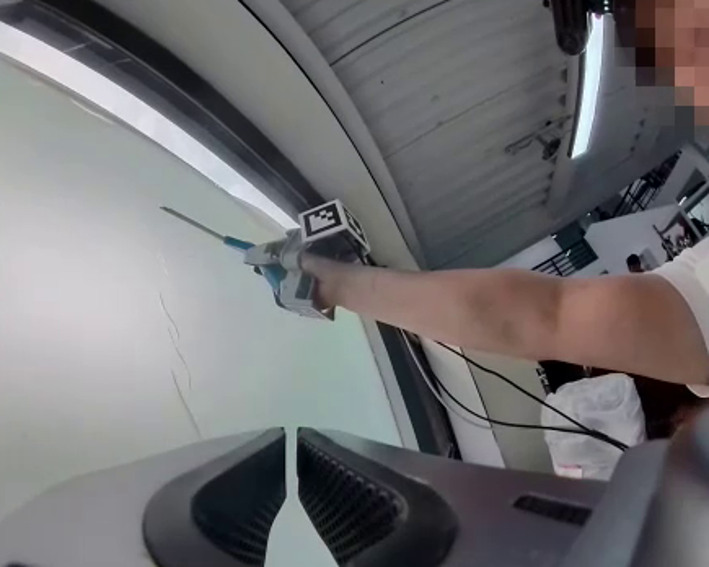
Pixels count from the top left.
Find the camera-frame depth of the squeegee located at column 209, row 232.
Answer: ~0.404 meters
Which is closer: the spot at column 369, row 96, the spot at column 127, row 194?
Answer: the spot at column 127, row 194
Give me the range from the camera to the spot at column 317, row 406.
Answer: ~0.447 meters
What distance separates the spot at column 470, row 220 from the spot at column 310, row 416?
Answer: ~2.690 meters
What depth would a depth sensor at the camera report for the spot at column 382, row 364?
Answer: ~0.962 meters
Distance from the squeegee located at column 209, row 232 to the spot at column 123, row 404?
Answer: ~0.340 meters
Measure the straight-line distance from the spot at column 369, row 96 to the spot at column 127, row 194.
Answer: ~1.415 meters
